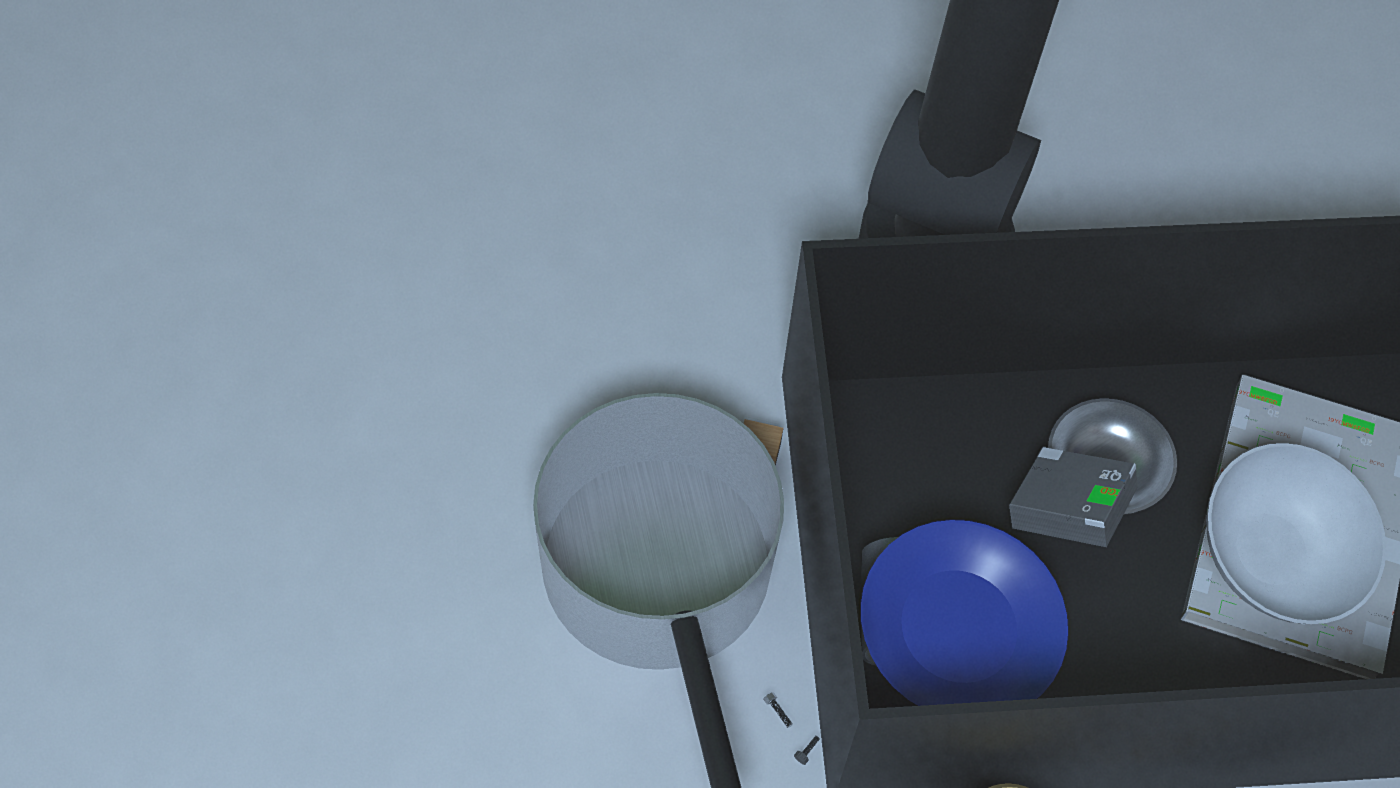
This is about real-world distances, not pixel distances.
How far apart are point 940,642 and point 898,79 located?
2.056 ft

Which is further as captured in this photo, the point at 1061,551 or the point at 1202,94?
the point at 1202,94

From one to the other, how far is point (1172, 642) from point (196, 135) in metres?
1.009

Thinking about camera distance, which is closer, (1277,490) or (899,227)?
(1277,490)

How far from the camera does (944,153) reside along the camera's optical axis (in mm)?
1635

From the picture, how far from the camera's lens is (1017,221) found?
183.2 cm

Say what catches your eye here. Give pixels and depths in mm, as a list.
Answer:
- bowl (1121, 442): 1712 mm

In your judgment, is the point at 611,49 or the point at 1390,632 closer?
the point at 1390,632

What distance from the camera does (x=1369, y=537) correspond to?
1.618m

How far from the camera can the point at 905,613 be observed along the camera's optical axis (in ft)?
5.075

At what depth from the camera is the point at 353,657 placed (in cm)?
159.7

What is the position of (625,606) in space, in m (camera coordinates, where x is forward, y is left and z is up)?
(1.623, 0.062, -0.178)

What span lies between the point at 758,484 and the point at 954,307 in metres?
0.224

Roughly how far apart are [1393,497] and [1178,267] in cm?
28.8

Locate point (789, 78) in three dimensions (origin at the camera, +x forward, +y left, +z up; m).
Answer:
(1.905, -0.088, 0.309)

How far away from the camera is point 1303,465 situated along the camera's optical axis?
1.637 metres

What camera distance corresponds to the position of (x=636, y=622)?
1509 millimetres

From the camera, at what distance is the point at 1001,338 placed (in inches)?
66.69
